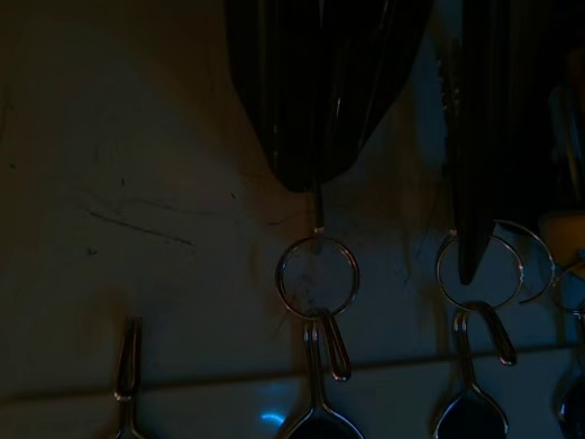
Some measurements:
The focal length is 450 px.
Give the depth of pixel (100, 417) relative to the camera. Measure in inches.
~3.5 inches
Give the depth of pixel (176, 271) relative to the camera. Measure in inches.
~4.0 inches
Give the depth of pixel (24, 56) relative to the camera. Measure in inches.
~3.8 inches
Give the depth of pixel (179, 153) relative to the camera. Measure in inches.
~4.1 inches
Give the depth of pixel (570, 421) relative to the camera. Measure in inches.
~5.0 inches
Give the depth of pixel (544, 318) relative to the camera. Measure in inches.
~5.2 inches
